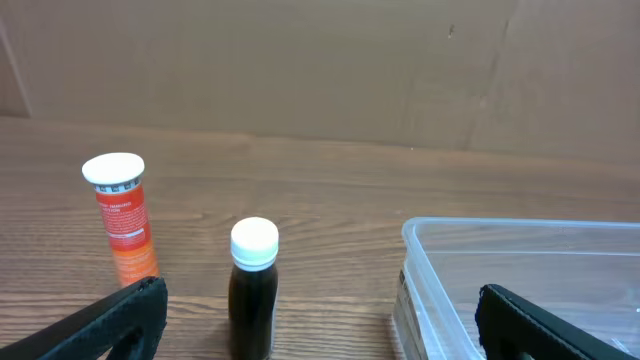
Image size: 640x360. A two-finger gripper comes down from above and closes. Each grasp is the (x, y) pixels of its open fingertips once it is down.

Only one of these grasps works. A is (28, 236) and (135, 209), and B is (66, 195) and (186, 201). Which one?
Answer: B

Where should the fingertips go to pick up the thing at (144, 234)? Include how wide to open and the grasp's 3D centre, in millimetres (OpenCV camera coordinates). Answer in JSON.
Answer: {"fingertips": [[73, 214], [166, 195]], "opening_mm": 55, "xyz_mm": [-135, 16, 219]}

